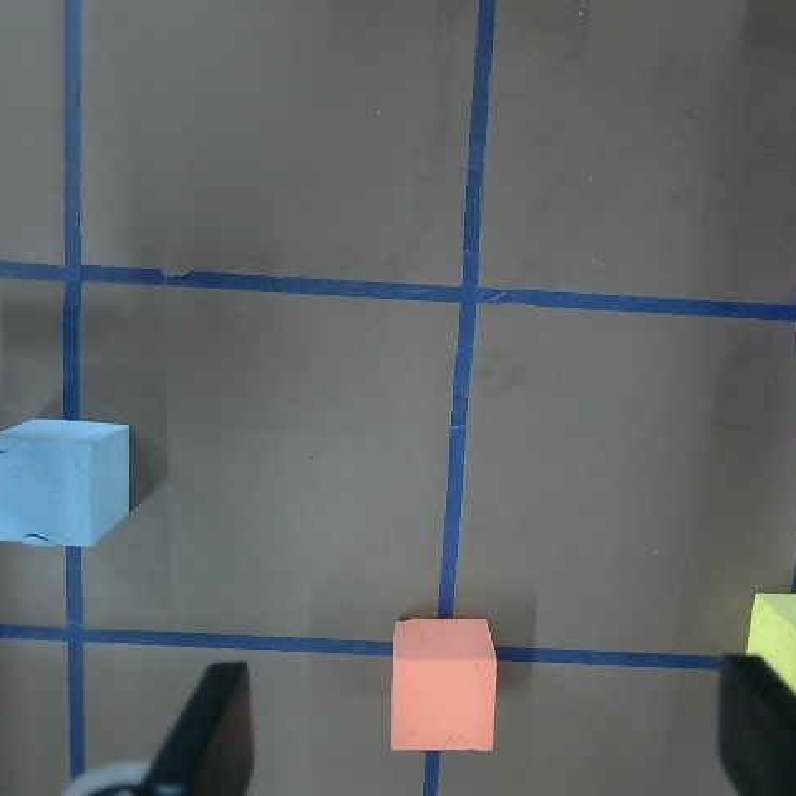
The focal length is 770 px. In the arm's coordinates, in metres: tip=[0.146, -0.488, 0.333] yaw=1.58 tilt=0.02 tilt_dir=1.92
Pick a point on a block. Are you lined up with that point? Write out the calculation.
Block: pixel (443, 700)
Going straight down, the gripper lands at: (431, 434)
Offset right in the picture ≈ 0.002 m
Offset up in the picture ≈ -0.154 m
Picture right, in the arm's axes = (cos(yaw), sin(yaw)) = (cos(1.58), sin(1.58)) = (-0.009, 1.000)
Picture up, in the arm's axes = (-sin(yaw), cos(yaw)) = (-1.000, -0.009)
Move = offset right · picture right + offset up · picture up = 0.002 · (-0.009, 1.000) + (-0.154) · (-1.000, -0.009) = (0.154, 0.003) m
Target = tip + move = (0.146, -0.488) + (0.154, 0.003) = (0.300, -0.485) m
Distance to move = √(0.154² + 0.003²) = 0.154 m
Lined up (within 0.02 m)? 0.154 ≥ 0.02, so no
